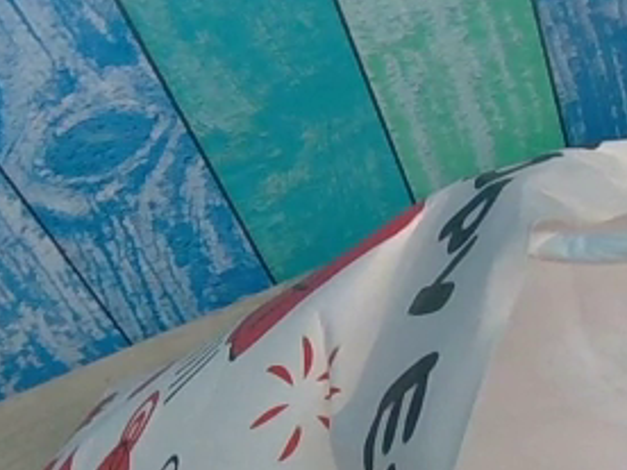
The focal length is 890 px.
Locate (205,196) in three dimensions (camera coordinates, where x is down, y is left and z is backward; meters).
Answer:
(-0.020, 0.058, -0.500)

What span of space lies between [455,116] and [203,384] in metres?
0.36

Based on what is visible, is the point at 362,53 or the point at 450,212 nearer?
the point at 450,212

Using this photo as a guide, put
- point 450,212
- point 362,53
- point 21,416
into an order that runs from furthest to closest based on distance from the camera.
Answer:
point 21,416 > point 362,53 > point 450,212

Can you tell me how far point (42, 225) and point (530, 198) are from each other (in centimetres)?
41.5

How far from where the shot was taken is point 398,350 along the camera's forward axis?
0.393 ft

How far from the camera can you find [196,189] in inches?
19.56

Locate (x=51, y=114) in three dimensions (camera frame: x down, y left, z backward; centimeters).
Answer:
(-5.8, 12.9, -46.3)

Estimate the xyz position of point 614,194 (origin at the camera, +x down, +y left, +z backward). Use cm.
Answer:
(-0.6, -4.3, -12.5)

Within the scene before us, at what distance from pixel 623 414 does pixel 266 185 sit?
33.7 cm

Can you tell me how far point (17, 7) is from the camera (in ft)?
1.42

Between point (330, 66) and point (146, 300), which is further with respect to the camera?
point (146, 300)

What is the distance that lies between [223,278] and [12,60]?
164 mm

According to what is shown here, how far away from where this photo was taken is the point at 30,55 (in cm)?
44.6

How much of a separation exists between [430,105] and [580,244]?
14.59 inches

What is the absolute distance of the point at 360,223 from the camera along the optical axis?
0.52 meters

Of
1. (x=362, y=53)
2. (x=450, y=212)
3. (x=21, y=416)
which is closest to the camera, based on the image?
(x=450, y=212)

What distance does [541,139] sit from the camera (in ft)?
1.66

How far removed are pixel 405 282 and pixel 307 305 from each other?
0.069 ft

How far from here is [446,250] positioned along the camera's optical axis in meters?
0.12

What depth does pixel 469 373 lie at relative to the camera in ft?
0.33

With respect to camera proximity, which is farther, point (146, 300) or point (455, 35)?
point (146, 300)

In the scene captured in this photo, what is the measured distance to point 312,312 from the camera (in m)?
0.14
